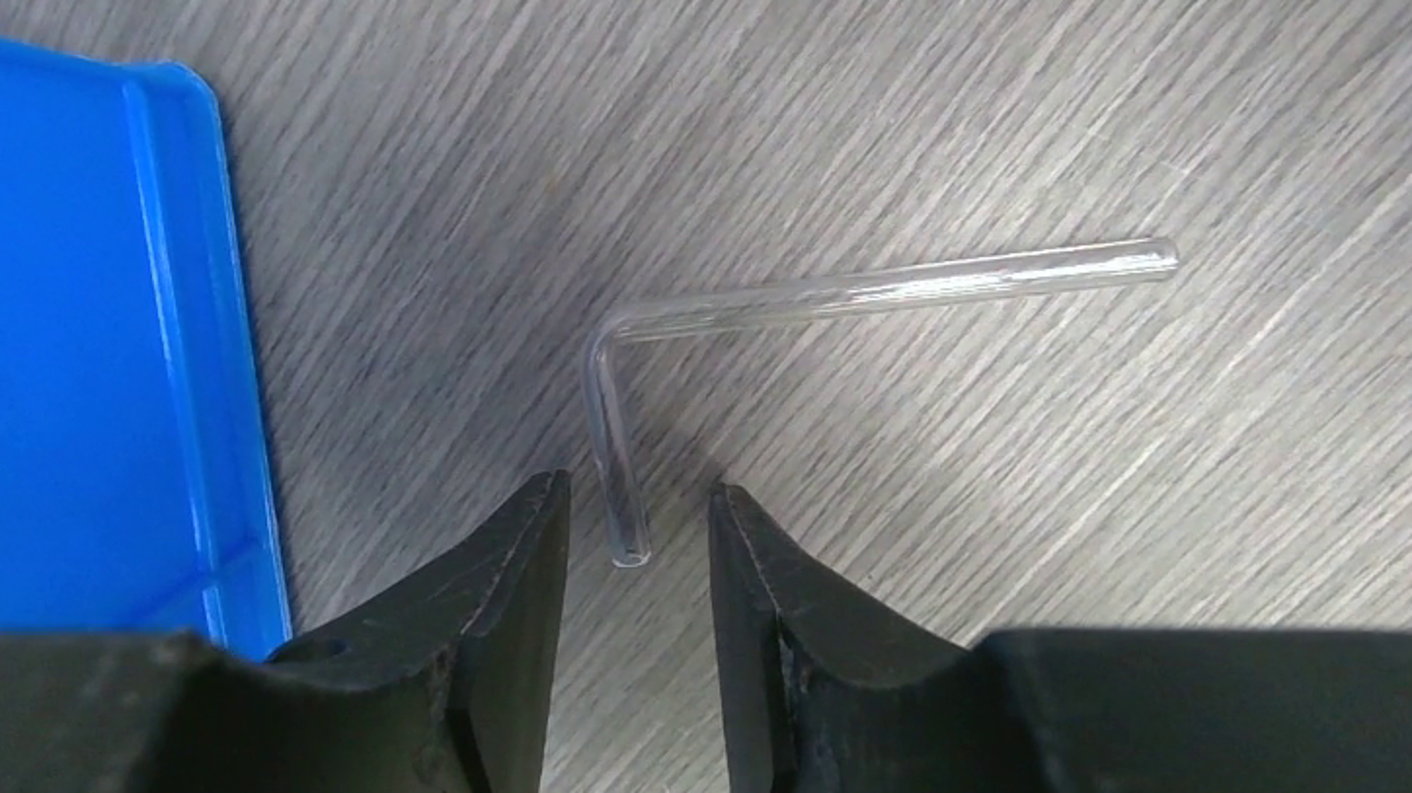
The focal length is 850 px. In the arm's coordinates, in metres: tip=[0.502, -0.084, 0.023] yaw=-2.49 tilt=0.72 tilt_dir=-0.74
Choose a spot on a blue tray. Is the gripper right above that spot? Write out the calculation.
Blue tray: at (45, 484)
Going straight down, the gripper lands at: (636, 493)
Error right in the image ≈ -0.070 m
Error up in the image ≈ 0.013 m
Image right, in the arm's axes = (cos(yaw), sin(yaw)) = (cos(-2.49), sin(-2.49)) = (-0.795, -0.606)
Image up, in the arm's axes = (-sin(yaw), cos(yaw)) = (0.606, -0.795)
Move = error right × image right + error up × image up = -0.070 × (-0.795, -0.606) + 0.013 × (0.606, -0.795) = (0.064, 0.032) m
Goal = tip + move = (0.502, -0.084) + (0.064, 0.032) = (0.566, -0.052) m
Length of the move = √(0.064² + 0.032²) = 0.072 m
Lined up (within 0.02 m)? 0.072 ≥ 0.02, so no
